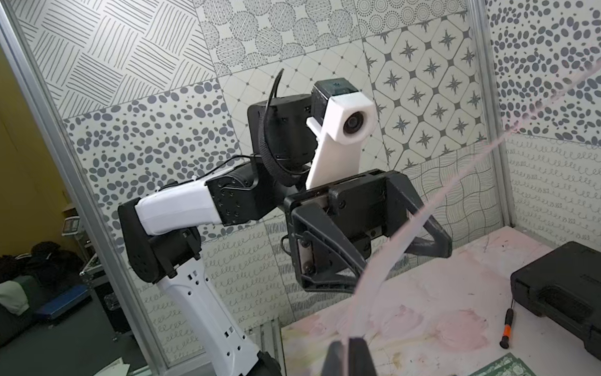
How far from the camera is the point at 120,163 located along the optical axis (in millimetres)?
789

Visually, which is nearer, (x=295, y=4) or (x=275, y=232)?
(x=295, y=4)

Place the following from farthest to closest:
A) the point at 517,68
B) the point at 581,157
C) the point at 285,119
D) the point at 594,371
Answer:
the point at 517,68 > the point at 581,157 > the point at 594,371 > the point at 285,119

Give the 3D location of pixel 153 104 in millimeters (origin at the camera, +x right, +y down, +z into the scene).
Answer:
(-310, -171, 767)

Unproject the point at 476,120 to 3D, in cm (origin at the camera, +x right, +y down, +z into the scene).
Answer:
(50.1, -17.8, 89.2)

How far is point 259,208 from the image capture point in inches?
14.81

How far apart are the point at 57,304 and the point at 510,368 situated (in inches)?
149.85

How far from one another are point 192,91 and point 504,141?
0.823m

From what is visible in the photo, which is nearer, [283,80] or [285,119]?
[285,119]

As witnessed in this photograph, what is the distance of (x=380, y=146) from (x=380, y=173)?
23.27 inches

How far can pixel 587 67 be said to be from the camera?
0.586m

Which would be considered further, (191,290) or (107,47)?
(107,47)

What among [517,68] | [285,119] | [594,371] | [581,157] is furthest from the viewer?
[517,68]

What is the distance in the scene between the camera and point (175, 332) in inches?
35.25

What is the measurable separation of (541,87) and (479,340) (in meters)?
0.541

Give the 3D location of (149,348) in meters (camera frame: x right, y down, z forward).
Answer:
(-0.348, 0.351, 0.875)

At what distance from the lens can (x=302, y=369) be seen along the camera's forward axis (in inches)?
29.44

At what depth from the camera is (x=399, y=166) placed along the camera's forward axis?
88.6cm

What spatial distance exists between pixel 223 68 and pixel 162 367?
681 millimetres

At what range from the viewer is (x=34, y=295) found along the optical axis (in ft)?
11.188

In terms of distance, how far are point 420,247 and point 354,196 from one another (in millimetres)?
67

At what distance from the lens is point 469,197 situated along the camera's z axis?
94.2 cm

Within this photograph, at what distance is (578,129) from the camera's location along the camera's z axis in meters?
0.646
